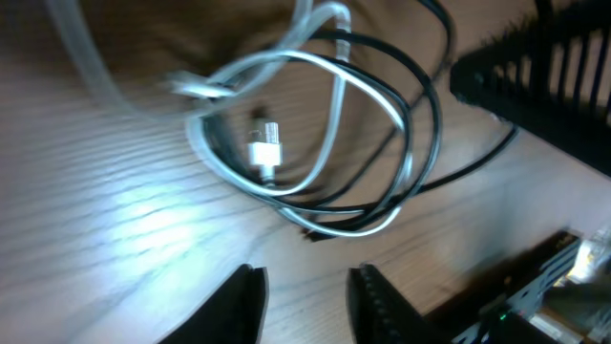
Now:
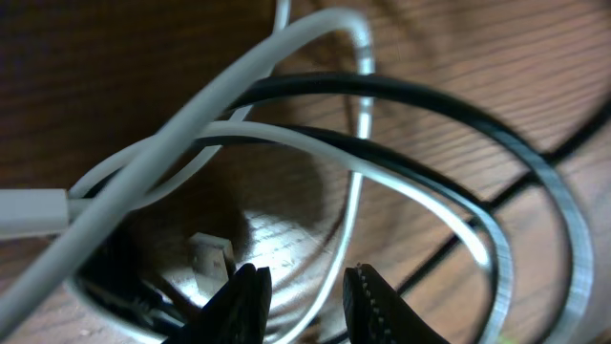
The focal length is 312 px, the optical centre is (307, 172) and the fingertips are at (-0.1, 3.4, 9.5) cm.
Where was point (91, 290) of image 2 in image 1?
[209, 135]
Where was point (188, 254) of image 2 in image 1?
[253, 129]
